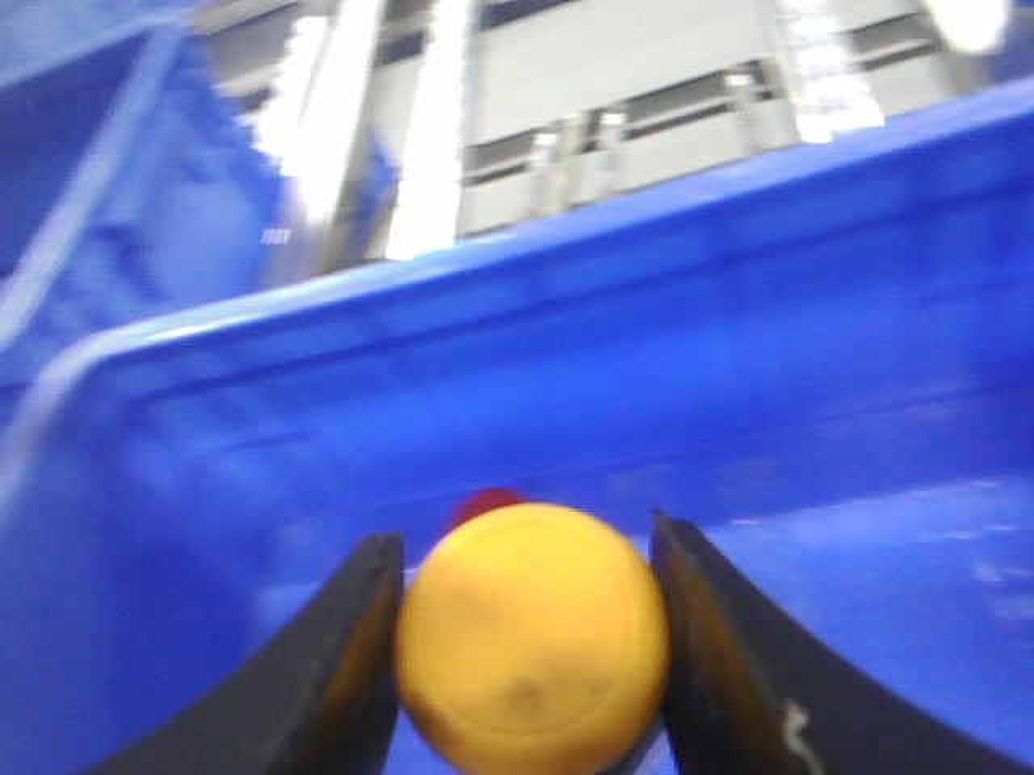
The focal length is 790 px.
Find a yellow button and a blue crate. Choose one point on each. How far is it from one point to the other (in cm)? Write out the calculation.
Yellow button: pixel (533, 638), depth ≈ 10.4 cm
Blue crate: pixel (773, 347), depth ≈ 33.6 cm
Difference across the image ≈ 11.6 cm
Depth difference = 33.6 - 10.4 = 23.2 cm
Distance = √(difference across the image² + depth difference²) = √(11.6² + 23.2²) = 25.9 cm
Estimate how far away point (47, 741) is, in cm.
29.8
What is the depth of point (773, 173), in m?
0.272
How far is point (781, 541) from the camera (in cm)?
35.8
